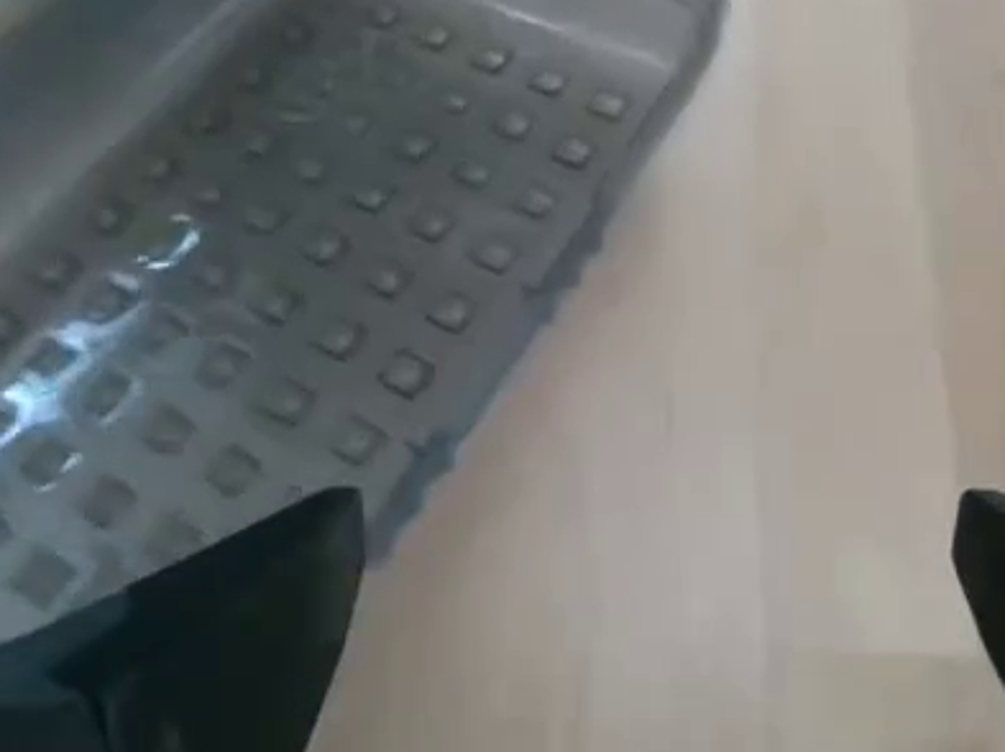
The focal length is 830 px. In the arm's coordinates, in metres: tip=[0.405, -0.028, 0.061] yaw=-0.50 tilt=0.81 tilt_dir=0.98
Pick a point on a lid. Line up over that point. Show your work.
Lid: pixel (233, 277)
Spot straight below the gripper: (603, 636)
Gap right in the picture ≈ -0.086 m
Gap up in the picture ≈ 0.075 m
Picture right, in the arm's axes = (cos(yaw), sin(yaw)) = (cos(-0.50), sin(-0.50)) = (0.878, -0.479)
Picture up, in the arm's axes = (-sin(yaw), cos(yaw)) = (0.479, 0.878)
Move = gap right * picture right + gap up * picture up = -0.086 * (0.878, -0.479) + 0.075 * (0.479, 0.878) = (-0.040, 0.107) m
New position = tip + move = (0.405, -0.028) + (-0.040, 0.107) = (0.365, 0.079) m
Distance to move = sqrt((-0.040)^2 + 0.107^2) = 0.114 m
Lined up before the move (within 0.02 m)? 0.114 >= 0.02, so no
